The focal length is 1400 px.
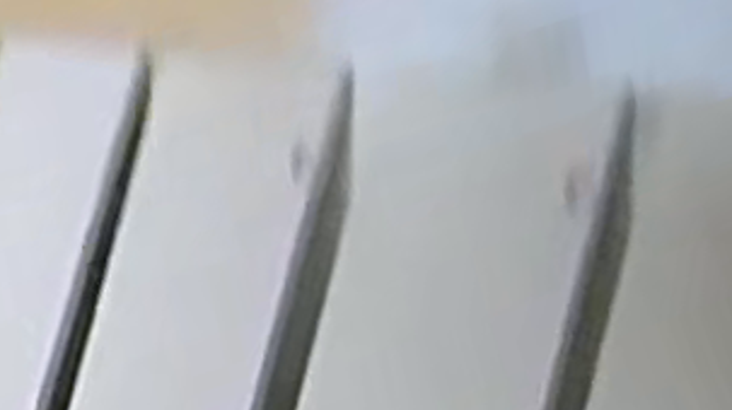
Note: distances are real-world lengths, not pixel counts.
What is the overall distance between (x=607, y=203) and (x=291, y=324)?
1.234 feet

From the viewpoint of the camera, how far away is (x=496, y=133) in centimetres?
134.9

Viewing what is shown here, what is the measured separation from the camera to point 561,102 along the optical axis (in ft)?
4.293

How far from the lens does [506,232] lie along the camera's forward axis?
1313 mm

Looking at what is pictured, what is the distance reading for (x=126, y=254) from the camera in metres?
1.583

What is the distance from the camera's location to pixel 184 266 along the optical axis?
5.044ft

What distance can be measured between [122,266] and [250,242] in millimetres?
167

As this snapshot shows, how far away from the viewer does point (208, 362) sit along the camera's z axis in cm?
148.4

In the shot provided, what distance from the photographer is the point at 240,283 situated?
4.921 feet

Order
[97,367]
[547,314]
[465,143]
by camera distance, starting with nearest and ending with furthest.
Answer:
[547,314] < [465,143] < [97,367]

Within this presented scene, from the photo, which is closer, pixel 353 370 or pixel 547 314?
pixel 547 314

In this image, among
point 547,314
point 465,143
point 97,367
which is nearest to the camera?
point 547,314

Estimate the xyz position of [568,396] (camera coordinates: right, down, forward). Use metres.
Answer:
(0.176, 0.166, 1.203)

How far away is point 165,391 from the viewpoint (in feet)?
4.894

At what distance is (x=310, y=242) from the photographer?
4.837 ft

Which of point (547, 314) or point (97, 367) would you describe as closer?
point (547, 314)

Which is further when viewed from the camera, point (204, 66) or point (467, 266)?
point (204, 66)

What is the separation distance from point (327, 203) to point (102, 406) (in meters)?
0.330

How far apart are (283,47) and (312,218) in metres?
0.200

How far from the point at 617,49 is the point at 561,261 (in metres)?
0.199

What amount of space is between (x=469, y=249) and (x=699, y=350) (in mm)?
318

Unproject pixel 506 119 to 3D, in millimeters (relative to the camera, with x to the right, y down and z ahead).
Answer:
(134, -82, 1345)

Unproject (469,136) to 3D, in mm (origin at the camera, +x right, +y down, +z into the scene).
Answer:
(102, -67, 1373)
